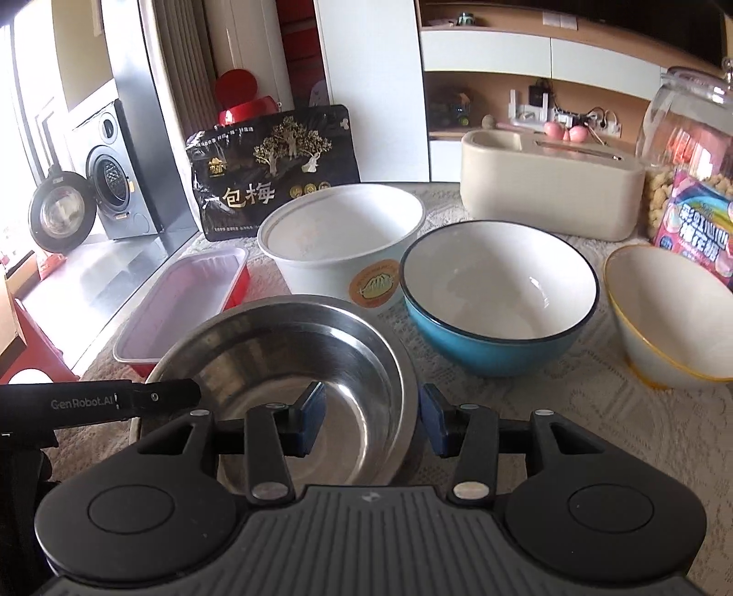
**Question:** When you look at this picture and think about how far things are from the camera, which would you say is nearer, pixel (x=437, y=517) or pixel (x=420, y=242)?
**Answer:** Pixel (x=437, y=517).

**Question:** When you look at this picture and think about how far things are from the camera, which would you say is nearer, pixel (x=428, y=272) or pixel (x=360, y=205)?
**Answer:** Pixel (x=428, y=272).

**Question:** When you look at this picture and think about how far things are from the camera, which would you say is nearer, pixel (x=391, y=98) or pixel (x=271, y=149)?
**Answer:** Pixel (x=271, y=149).

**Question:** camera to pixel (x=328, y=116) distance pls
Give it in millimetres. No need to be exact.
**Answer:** 370 millimetres or so.

